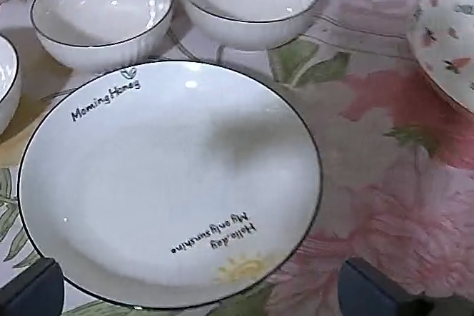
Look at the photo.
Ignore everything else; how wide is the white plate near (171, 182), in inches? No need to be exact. For the white plate near (171, 182), the width is 8 inches.
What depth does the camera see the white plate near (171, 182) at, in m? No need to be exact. From the viewpoint of this photo, the white plate near (171, 182) is 0.38 metres away.
